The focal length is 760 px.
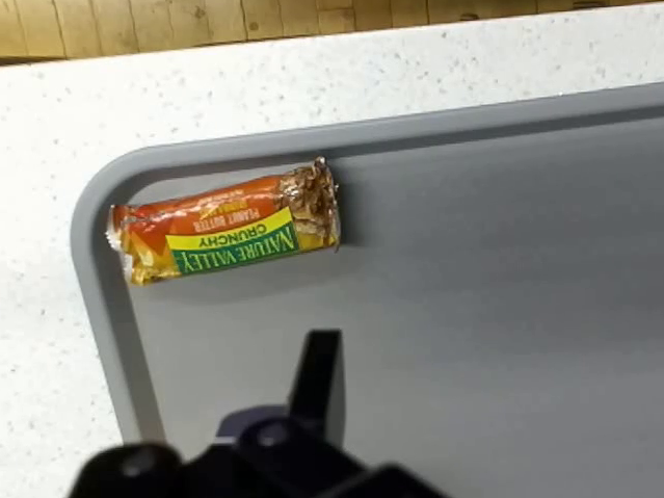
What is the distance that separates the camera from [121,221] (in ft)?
1.367

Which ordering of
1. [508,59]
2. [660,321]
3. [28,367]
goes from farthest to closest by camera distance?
[28,367], [660,321], [508,59]

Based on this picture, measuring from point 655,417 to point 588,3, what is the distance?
0.957 metres

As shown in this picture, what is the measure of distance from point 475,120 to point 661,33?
11.0 cm

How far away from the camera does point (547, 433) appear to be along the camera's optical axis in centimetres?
46.0

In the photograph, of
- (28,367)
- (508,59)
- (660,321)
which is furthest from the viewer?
(28,367)

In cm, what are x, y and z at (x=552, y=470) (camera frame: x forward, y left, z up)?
(46.7, -14.0, -14.1)

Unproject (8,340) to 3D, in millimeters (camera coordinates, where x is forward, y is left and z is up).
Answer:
(465, 188, -54)

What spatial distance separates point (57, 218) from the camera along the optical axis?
0.441m

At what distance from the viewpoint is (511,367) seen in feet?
1.469

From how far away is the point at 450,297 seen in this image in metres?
0.437

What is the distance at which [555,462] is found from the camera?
465mm

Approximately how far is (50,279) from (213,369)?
106 millimetres

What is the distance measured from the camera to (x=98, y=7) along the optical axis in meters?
1.289

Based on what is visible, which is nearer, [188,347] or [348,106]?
[348,106]

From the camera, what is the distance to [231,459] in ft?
0.380

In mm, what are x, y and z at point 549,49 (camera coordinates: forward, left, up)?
(396, -115, 106)

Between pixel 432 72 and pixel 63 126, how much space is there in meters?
0.200

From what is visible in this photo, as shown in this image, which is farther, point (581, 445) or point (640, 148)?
point (581, 445)

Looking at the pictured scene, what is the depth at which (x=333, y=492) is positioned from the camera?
3.70 inches

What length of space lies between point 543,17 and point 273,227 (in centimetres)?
17.9

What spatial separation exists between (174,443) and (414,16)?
961 mm

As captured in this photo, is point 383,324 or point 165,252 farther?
point 383,324
